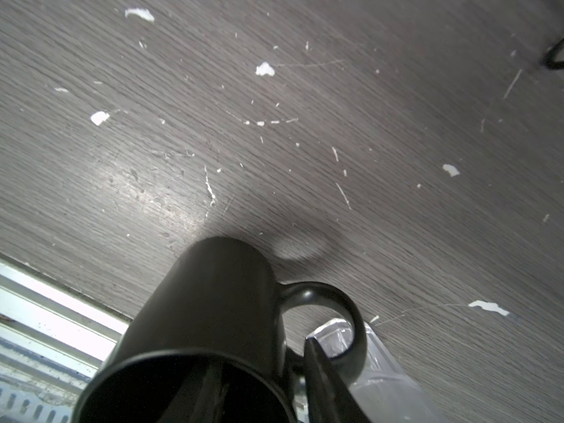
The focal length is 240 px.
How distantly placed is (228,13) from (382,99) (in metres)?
0.102

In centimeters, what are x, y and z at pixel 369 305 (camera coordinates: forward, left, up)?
(18.8, -6.6, -6.8)

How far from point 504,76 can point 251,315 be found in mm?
198

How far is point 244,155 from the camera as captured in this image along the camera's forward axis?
0.502ft

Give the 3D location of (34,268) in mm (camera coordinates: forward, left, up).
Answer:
(157, 180, -39)

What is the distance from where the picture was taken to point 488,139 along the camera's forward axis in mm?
165

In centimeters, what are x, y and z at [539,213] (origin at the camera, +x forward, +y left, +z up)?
(18.2, -18.0, -0.1)

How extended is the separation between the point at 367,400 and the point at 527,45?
9.53 inches

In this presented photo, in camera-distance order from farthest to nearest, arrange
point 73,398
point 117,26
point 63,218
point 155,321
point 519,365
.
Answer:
point 519,365 → point 73,398 → point 63,218 → point 117,26 → point 155,321

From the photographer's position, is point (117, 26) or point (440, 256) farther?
point (440, 256)

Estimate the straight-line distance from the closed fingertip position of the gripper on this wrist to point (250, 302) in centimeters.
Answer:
1.9

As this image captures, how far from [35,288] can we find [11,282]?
1.7 centimetres

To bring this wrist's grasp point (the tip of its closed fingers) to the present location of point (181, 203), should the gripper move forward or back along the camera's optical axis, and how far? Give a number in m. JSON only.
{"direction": "forward", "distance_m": 0.063}

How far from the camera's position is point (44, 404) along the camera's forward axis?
0.179m

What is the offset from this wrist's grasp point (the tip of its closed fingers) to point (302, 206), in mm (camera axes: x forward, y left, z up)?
(71, -22, 55)

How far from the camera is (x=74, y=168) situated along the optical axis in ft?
0.474

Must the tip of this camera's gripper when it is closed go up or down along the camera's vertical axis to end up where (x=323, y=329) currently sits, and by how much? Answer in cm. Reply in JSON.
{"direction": "down", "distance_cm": 3.5}

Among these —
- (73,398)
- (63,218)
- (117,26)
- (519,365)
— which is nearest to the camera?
(117,26)

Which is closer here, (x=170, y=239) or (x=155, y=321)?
(x=155, y=321)

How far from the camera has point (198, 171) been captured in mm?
152

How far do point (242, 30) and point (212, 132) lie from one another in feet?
0.187

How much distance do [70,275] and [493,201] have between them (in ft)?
1.002

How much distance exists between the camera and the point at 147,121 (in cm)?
14.2

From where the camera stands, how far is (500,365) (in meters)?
0.213

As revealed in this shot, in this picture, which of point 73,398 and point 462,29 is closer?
point 462,29

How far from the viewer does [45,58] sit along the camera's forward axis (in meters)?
0.129

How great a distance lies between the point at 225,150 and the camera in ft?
0.495
